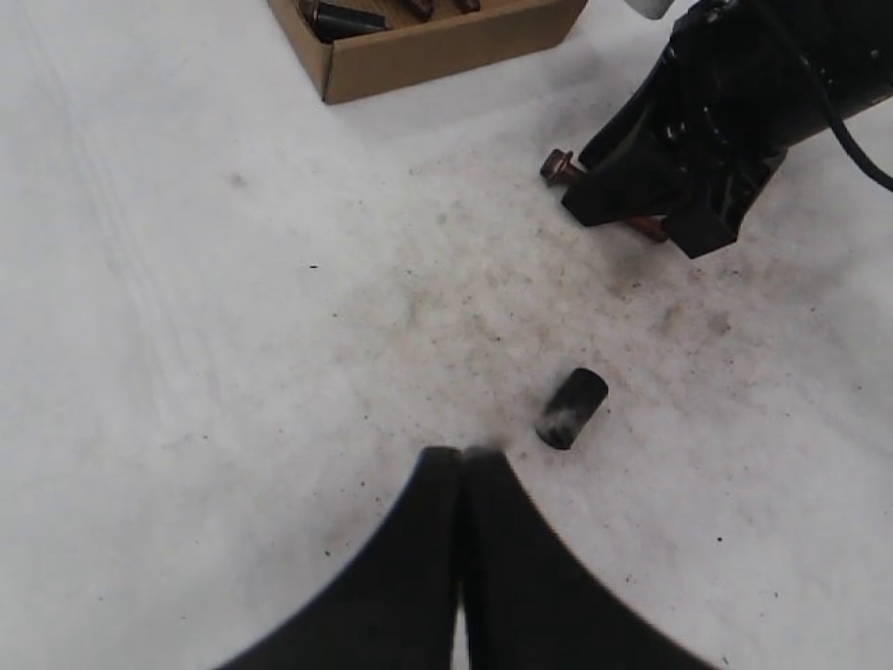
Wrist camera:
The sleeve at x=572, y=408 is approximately two centimetres in width.
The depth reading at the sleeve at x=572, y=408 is twenty-nine centimetres.
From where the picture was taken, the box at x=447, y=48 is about thirty-five centimetres away.
